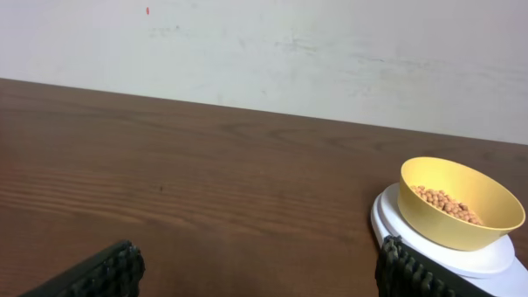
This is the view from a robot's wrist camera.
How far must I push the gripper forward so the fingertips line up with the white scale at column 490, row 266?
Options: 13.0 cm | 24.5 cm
13.0 cm
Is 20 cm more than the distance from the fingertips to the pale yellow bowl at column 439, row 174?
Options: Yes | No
No
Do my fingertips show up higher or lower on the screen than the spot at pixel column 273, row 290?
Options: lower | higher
higher
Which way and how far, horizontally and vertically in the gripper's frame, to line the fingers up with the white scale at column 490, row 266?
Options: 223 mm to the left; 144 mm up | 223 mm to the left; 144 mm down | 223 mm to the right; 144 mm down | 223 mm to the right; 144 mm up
223 mm to the right; 144 mm down
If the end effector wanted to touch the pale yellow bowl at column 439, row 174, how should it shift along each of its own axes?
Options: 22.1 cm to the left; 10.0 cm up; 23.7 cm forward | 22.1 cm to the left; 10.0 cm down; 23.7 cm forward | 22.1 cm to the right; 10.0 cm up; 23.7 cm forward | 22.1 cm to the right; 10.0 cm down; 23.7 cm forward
22.1 cm to the right; 10.0 cm down; 23.7 cm forward
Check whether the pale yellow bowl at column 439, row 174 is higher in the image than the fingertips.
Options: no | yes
yes
